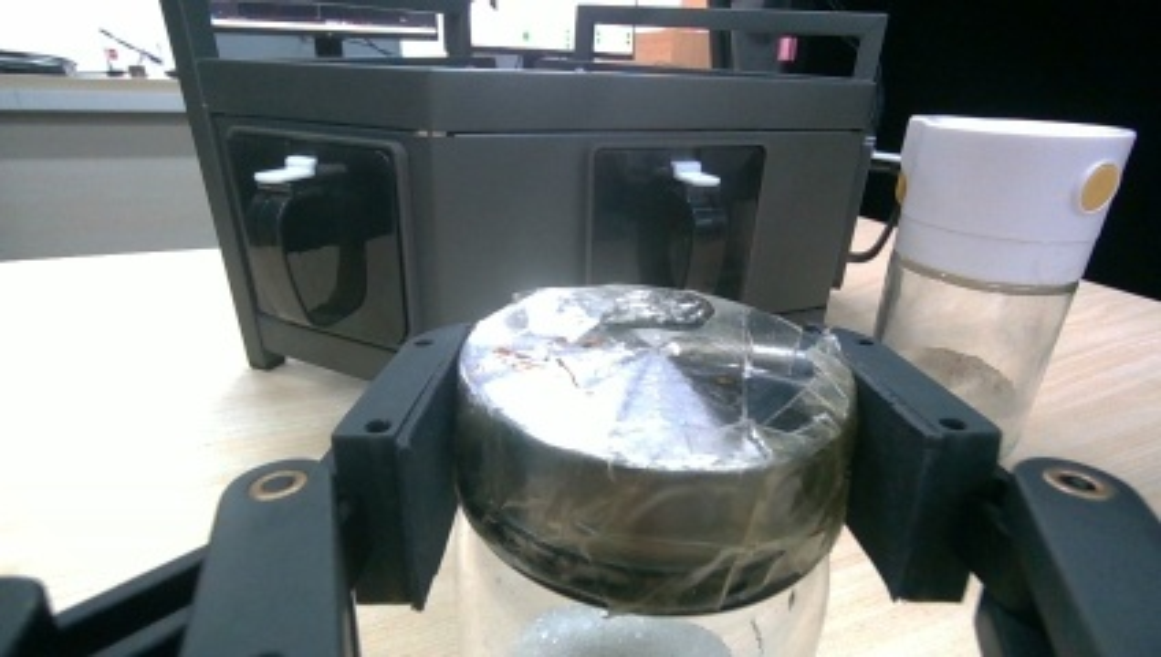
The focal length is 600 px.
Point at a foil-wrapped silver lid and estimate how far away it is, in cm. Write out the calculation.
Position in the image: (655, 425)
Opposite edges: (458, 450), (850, 450)
Apparent span = 850 - 458 = 392 px
Actual span ≈ 5.0 cm
Depth = focal length × actual span / apparent span = 600 × 5.0 / 392 = 7.7 cm
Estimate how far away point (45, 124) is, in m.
1.237
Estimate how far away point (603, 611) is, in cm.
7.0
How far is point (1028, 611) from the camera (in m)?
0.061
